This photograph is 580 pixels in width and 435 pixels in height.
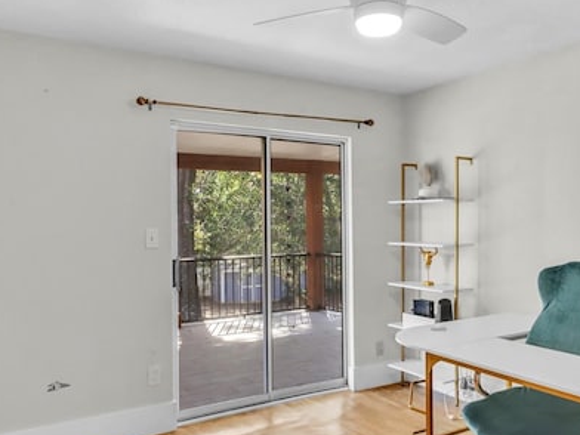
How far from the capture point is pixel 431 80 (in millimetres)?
4012

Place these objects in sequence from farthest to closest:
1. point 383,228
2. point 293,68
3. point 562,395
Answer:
point 383,228 → point 293,68 → point 562,395

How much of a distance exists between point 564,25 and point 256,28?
1713 mm

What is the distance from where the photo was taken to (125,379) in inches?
132

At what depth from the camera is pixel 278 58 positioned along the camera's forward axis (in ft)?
11.5

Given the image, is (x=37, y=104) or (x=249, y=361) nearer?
(x=37, y=104)

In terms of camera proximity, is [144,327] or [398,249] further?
[398,249]

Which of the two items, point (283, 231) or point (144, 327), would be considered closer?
point (144, 327)

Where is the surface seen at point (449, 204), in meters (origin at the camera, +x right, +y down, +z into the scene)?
(1.25, -0.10, 4.05)

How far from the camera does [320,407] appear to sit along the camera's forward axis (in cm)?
384

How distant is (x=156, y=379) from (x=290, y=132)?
6.58 feet

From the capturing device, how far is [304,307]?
4.24m

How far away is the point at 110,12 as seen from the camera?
2745 mm

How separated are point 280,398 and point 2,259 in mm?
2161

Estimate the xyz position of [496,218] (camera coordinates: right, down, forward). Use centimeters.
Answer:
(147, 1, 367)

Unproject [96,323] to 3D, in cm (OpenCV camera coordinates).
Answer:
(-119, 65, 328)

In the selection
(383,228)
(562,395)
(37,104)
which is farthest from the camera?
(383,228)

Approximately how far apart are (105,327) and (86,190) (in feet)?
2.82

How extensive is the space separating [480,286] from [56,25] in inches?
126

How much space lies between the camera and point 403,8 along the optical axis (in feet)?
6.82

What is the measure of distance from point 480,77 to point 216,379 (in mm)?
2969

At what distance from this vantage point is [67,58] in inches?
126

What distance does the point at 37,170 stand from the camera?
3.12 metres
